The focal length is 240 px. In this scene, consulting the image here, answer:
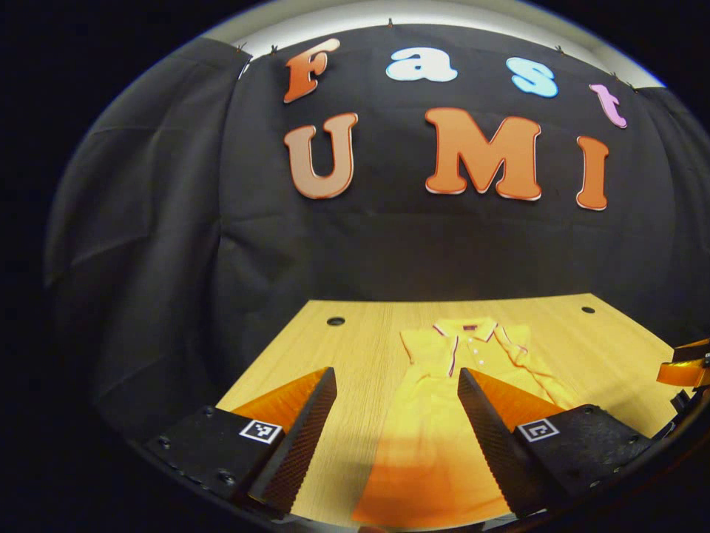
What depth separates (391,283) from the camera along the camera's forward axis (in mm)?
791

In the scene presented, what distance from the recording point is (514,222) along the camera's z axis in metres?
0.617

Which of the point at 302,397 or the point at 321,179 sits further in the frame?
the point at 321,179

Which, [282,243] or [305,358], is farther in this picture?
[282,243]

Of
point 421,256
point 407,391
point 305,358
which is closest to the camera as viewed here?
point 407,391

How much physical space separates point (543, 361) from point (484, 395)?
18.94 inches

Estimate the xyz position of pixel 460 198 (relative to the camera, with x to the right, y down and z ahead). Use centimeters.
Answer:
(30.9, -23.8, 63.3)

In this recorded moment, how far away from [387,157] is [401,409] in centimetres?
71.7

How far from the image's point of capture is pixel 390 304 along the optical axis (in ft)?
2.605

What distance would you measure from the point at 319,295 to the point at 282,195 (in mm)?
422

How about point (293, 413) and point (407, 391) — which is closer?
point (293, 413)

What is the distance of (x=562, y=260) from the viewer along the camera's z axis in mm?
610

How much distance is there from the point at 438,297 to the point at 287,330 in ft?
1.692

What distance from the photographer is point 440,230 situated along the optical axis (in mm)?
688

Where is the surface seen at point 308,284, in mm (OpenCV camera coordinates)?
(-171, 74, 857)

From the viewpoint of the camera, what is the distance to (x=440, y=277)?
74.7 cm

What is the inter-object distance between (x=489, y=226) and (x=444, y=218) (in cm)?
15.0

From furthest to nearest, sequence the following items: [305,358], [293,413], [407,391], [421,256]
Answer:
[421,256] > [305,358] > [407,391] > [293,413]

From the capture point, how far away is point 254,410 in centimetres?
9.0

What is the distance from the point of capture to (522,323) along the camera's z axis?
560 mm

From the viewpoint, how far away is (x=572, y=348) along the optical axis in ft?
1.245

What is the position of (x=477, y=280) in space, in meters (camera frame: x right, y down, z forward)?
(0.412, 0.055, 0.723)

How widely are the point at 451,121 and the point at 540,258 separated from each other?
60.1cm
